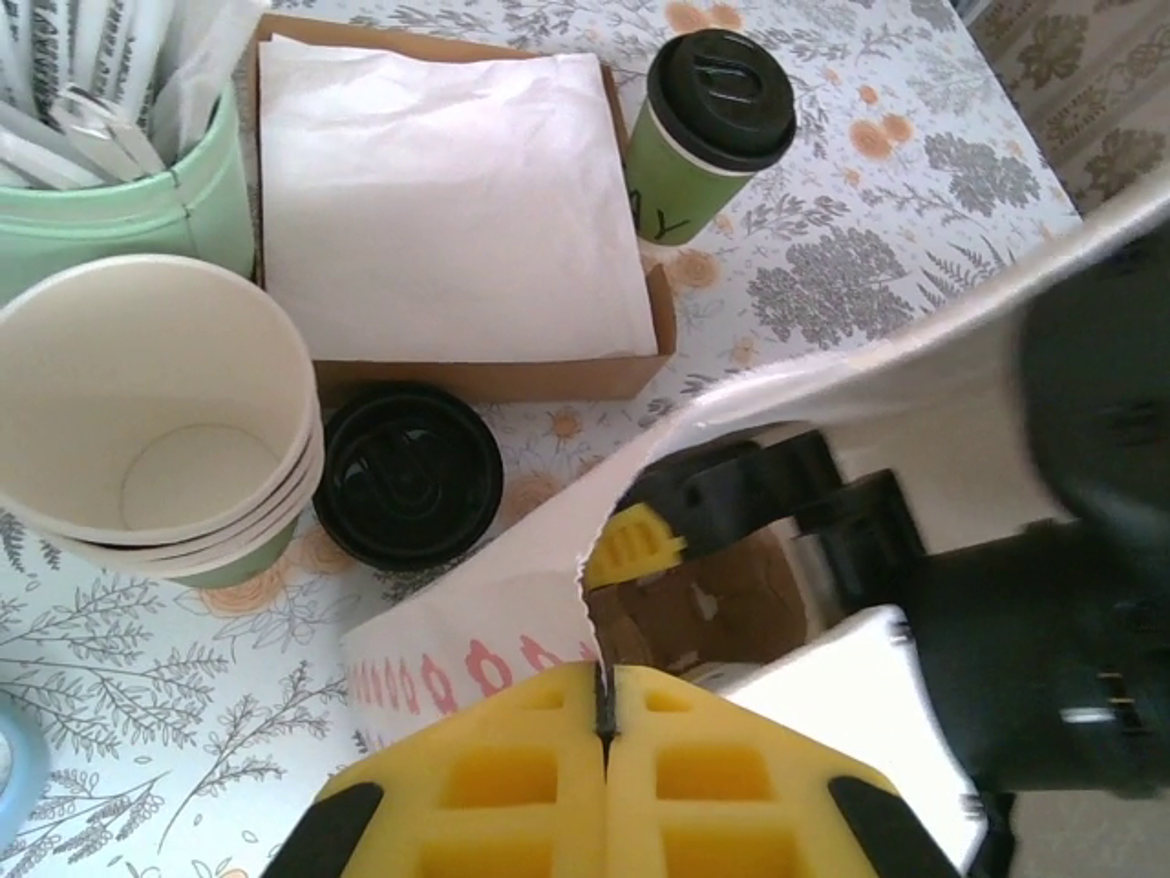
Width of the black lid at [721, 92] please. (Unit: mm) 87 mm
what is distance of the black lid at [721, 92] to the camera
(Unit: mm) 374 mm
